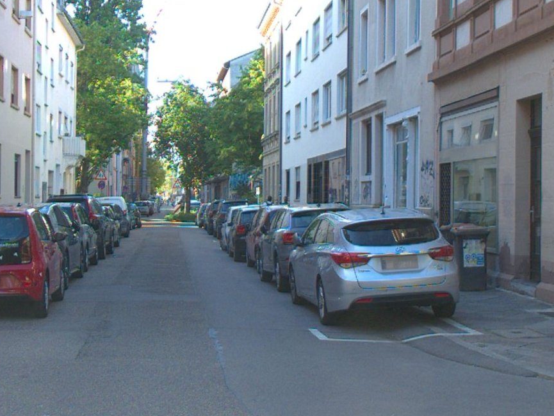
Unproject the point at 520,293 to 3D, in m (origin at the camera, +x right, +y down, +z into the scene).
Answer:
(3.87, 1.30, 16.84)

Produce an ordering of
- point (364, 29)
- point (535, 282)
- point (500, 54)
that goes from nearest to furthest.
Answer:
point (535, 282) < point (500, 54) < point (364, 29)

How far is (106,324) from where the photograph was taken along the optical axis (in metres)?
13.4

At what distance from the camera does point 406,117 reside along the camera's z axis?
25.3 m

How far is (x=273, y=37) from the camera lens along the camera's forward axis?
58779 millimetres

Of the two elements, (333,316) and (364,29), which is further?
(364,29)

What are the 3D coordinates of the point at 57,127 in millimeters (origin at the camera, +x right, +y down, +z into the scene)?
(-11983, -4153, 55760)

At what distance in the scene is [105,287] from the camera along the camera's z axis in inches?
748

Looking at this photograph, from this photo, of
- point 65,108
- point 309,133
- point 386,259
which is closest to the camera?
point 386,259

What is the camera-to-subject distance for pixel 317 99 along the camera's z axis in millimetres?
41943

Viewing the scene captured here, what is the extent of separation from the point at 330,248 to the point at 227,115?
54778mm

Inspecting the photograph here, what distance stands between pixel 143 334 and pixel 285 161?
3996cm

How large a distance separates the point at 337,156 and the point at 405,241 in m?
22.6

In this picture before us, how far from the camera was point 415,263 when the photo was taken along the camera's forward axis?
529 inches

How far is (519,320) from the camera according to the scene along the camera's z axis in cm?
1362

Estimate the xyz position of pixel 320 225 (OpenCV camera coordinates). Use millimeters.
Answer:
(646, 240, 15496)

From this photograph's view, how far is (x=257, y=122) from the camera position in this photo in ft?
225

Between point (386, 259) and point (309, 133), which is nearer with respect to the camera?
point (386, 259)

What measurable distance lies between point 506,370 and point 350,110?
2287 centimetres

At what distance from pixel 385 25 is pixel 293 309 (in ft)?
49.5

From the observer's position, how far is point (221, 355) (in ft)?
35.3

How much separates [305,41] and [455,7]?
2369cm
